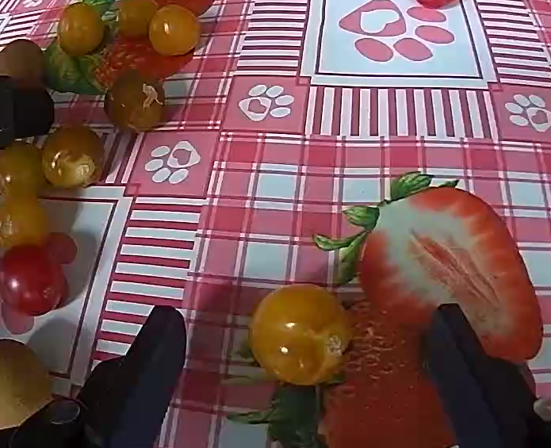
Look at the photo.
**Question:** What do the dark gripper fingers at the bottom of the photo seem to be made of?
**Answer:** Black plastic or rubber

**Question:** Nearer to camera: the point @ (9, 384), or pixel (193, 154)?
**Answer:** point @ (9, 384)

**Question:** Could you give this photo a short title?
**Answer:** Small tomatoes on a patterned tablecloth

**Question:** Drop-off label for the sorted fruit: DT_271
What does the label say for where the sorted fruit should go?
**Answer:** DT_271

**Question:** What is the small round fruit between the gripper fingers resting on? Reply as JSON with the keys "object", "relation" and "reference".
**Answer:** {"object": "orange-yellow round fruit", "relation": "on", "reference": "tablecloth"}

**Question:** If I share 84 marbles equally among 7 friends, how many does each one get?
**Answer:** Each friend gets 12 marbles.

